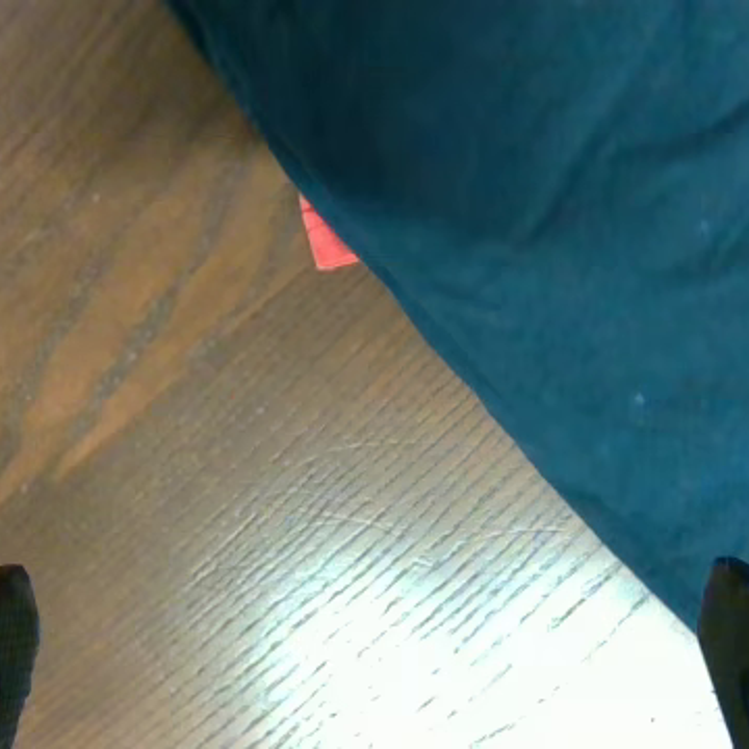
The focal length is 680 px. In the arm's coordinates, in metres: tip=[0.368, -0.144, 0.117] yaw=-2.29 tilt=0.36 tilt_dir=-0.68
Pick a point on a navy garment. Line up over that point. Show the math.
Navy garment: at (681, 198)
Going straight down, the gripper lands at: (370, 452)
Gap right in the image ≈ 0.092 m
Gap up in the image ≈ 0.080 m
Image right, in the arm's axes = (cos(yaw), sin(yaw)) = (cos(-2.29), sin(-2.29)) = (-0.659, -0.752)
Image up, in the arm's axes = (-sin(yaw), cos(yaw)) = (0.752, -0.659)
Move = gap right × image right + gap up × image up = 0.092 × (-0.659, -0.752) + 0.080 × (0.752, -0.659) = (0.000, -0.122) m
New position = tip + move = (0.368, -0.144) + (0.000, -0.122) = (0.368, -0.266) m
Length of the move = √(0.000² + (-0.122)²) = 0.122 m
Lined up already (within 0.02 m)? 0.122 ≥ 0.02, so no
